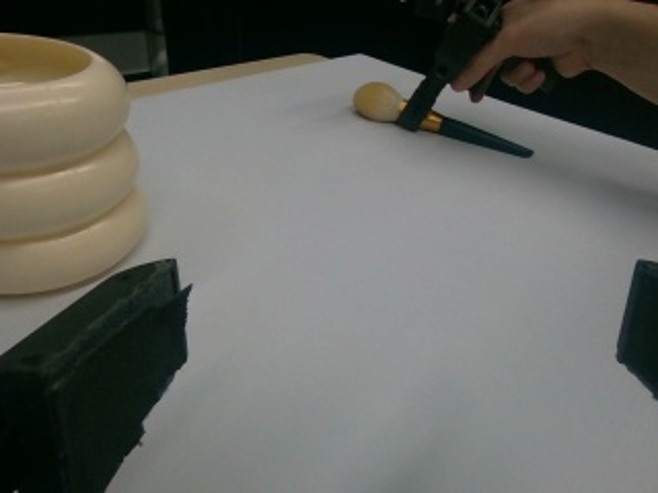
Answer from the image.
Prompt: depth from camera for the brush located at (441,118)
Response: Measured from the camera, the brush located at (441,118) is 451mm away.

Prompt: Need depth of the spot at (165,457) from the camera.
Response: As far as I can tell, the spot at (165,457) is 168mm from the camera.

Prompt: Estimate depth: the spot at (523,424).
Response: From where the picture was taken, the spot at (523,424) is about 193mm away.

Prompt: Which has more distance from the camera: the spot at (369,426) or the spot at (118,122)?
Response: Of the spot at (118,122) and the spot at (369,426), the one with the larger depth is the spot at (118,122).

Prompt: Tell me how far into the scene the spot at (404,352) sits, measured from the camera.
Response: In camera coordinates, the spot at (404,352) has a depth of 220mm.

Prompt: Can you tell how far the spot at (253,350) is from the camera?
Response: In this image, the depth of the spot at (253,350) is roughly 212mm.

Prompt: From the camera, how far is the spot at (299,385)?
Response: From the lens, the spot at (299,385) is about 199mm away.

